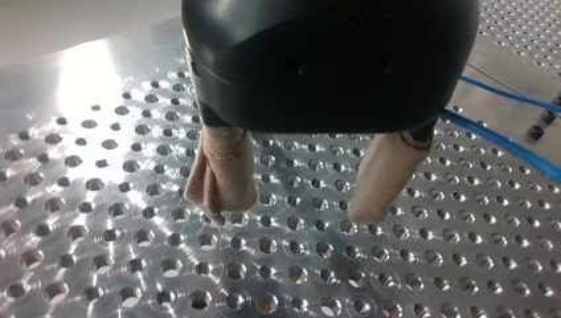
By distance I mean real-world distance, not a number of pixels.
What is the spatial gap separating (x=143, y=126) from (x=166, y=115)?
0.015m

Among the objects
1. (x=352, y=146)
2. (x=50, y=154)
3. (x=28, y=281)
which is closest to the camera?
(x=28, y=281)

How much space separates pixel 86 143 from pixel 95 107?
0.096 feet

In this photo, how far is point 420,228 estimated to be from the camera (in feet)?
0.710

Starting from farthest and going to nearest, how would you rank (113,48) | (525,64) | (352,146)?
1. (525,64)
2. (113,48)
3. (352,146)

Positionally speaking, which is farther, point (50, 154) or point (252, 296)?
point (50, 154)

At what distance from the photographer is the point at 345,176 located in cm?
23.3

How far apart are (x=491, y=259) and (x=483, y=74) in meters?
0.188

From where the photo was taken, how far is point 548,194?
252 mm

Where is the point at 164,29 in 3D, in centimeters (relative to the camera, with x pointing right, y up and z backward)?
(-9.0, 10.5, -30.0)

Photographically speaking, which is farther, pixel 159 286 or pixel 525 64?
pixel 525 64

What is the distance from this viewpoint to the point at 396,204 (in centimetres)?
22.5

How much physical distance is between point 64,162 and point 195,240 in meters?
0.081

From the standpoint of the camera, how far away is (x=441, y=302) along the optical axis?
18.9 cm

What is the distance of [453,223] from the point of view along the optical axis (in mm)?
223

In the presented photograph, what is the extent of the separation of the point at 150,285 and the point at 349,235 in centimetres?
9.8

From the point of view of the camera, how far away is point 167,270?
0.177m

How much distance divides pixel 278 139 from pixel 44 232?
0.425 ft

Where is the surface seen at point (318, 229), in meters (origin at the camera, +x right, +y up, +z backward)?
(0.017, -0.030, -0.205)

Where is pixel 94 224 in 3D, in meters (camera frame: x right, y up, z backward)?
(-0.087, -0.024, -0.185)

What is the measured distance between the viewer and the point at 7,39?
26.3 cm

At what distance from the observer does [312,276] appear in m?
0.187

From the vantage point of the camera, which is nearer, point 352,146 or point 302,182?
point 302,182
